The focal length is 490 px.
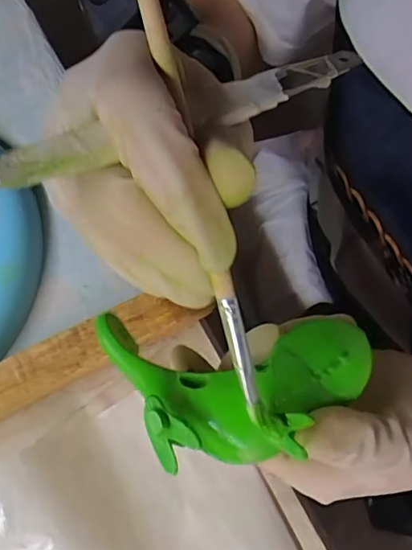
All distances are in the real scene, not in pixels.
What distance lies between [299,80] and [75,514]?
0.20 m

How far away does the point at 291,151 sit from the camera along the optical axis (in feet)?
1.52

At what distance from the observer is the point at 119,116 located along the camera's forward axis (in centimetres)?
11.4

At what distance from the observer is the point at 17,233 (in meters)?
0.25

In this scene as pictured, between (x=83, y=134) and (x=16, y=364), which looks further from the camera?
(x=16, y=364)

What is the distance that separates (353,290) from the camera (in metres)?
0.38

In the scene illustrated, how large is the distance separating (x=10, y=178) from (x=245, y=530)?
0.638 feet

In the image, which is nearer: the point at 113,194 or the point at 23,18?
the point at 113,194

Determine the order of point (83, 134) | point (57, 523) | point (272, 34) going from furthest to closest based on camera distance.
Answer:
point (272, 34) → point (57, 523) → point (83, 134)

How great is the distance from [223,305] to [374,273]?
0.23 meters

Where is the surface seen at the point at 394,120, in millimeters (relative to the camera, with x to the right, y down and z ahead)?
(90, -75, 239)

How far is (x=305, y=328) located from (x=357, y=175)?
0.10 meters

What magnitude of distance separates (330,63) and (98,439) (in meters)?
0.20

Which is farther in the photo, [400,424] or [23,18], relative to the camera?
[23,18]

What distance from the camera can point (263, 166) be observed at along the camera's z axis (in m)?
0.46

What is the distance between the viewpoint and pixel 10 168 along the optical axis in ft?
0.38

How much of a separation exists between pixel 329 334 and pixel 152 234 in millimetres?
89

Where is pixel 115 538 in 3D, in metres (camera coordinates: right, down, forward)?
(-0.040, 0.114, 0.222)

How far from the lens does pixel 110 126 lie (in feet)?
0.38

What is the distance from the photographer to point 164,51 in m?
0.12

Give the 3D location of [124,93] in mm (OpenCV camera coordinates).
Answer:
(-19, -44, 113)

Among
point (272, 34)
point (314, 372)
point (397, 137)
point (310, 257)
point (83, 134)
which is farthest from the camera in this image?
point (310, 257)

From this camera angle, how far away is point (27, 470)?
0.21 metres
